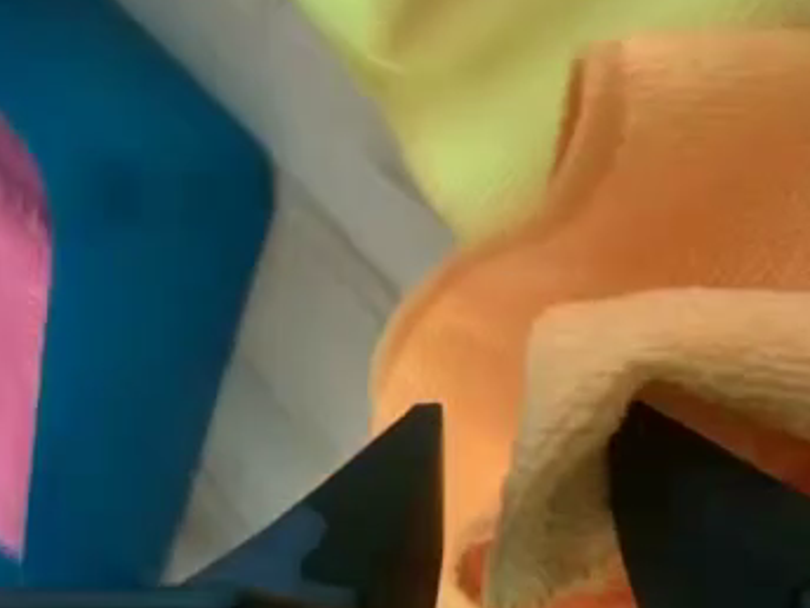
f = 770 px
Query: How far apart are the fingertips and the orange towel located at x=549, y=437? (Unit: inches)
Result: About 0.8 in from the orange towel located at x=549, y=437.
